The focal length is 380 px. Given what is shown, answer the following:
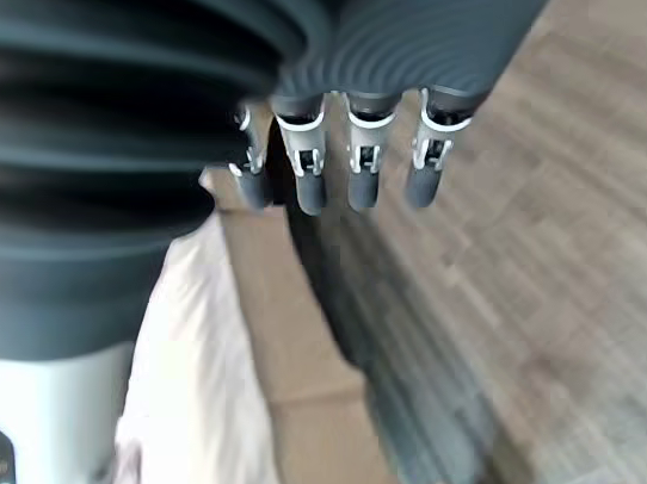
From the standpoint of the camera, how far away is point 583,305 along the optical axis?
1.947ft

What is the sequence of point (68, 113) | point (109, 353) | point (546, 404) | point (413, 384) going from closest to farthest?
point (68, 113), point (109, 353), point (546, 404), point (413, 384)

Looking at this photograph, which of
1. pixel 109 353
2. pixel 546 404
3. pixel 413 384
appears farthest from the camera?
pixel 413 384

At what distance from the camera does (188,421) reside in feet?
1.70

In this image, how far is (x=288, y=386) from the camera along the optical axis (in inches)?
23.11

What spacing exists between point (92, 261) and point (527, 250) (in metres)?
0.74

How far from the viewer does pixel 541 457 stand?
0.61m

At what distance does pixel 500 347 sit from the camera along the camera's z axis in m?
0.69

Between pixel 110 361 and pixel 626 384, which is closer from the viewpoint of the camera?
pixel 110 361

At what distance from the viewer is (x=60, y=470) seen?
0.10m

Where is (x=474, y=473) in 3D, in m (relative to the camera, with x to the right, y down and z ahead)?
(0.287, 0.442, 0.696)

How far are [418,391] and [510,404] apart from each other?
0.22 metres

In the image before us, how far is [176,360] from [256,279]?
217 mm

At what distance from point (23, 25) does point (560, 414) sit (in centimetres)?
75.2

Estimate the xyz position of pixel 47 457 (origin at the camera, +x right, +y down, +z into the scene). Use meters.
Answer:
(-0.076, 0.060, 0.101)

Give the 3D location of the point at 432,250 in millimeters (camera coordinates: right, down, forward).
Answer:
(250, 21, 863)

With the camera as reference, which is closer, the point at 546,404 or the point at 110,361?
the point at 110,361

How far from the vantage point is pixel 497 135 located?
77.2 cm

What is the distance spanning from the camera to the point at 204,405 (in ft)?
1.76

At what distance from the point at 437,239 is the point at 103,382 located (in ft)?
2.71

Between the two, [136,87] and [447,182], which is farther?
[447,182]

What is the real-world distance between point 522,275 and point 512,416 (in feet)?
0.82

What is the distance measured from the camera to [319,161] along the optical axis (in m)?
0.16
